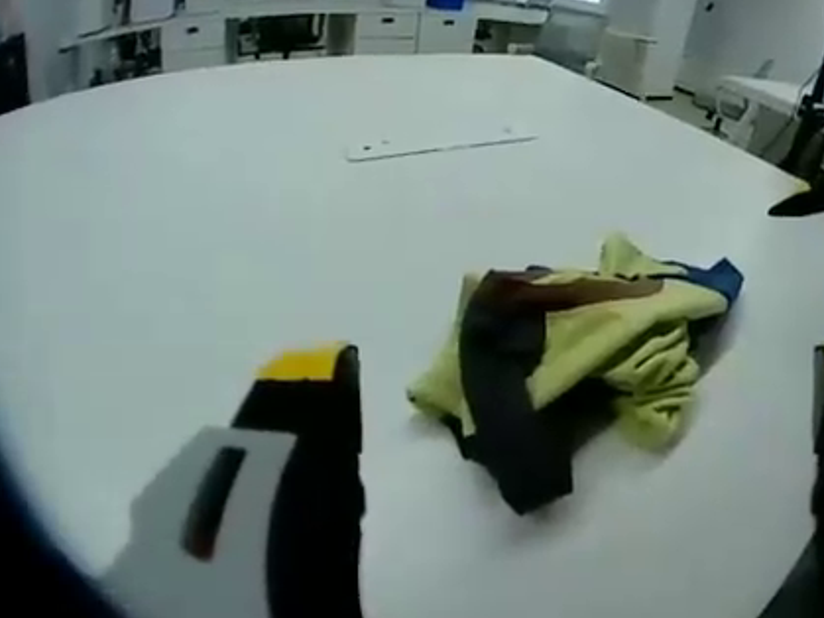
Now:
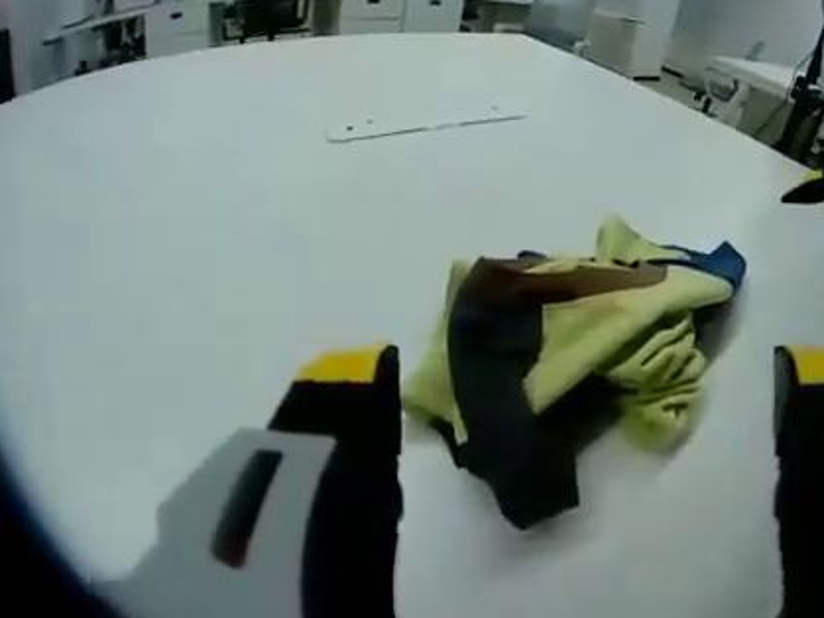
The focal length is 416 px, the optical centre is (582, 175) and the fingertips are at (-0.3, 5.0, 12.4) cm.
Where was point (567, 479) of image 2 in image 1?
[563, 471]
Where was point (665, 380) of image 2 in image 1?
[658, 383]
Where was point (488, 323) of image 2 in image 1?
[497, 329]
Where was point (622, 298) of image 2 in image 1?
[616, 307]
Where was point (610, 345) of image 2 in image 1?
[605, 350]
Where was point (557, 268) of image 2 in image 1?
[560, 280]
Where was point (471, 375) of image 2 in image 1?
[479, 375]
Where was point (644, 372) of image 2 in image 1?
[637, 376]
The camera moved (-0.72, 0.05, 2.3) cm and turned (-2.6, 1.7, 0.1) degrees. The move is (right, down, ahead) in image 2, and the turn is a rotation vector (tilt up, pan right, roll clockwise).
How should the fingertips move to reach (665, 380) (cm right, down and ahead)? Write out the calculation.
Same point in image 1: (658, 383)
Lens distortion: noticeable, but triangulation still works here
Corrected for the turn = (658, 383) rotated by (2.6, -1.7, -0.1) degrees = (644, 359)
Disparity in x = 644 - 665 = -21 px
Pixels from centre = 644 - 582 = 62 px
Depth = (focal length * move right - pixels from centre * move ahead) / disparity = (416 * (-0.72) - 62 * 2.3) / (-21) = (-299.52 - 142.6) / (-21) = -442.12 / (-21) = 21.1 cm
Right of the camera: about 4.7 cm
Down from the camera: about 11.6 cm
Offset = (right, down, depth) - fingertips = (4.7, 11.6, 21.1) - (-0.3, 5.0, 12.4) = (5.0, 6.6, 8.7) cm
Between the fingers? no
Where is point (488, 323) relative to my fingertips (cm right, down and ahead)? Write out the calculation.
Same point in image 1: (497, 329)
Lens distortion: small
Corrected for the turn = (497, 329) rotated by (2.6, -1.7, -0.1) degrees = (486, 309)
Disparity in y = 309 - 323 = -14 px
Pixels from centre = 309 - 175 = 134 px
Depth = (focal length * move down - pixels from centre * move ahead) / disparity = (416 * 0.05 - 134 * 2.3) / (-14) = (20.8 - 308.2) / (-14) = -287.4 / (-14) = 20.5 cm
Right of the camera: about -4.9 cm
Down from the camera: about 7.8 cm
Offset = (right, down, depth) - fingertips = (-4.9, 7.8, 20.5) - (-0.3, 5.0, 12.4) = (-4.6, 2.8, 8.1) cm
Between the fingers? no
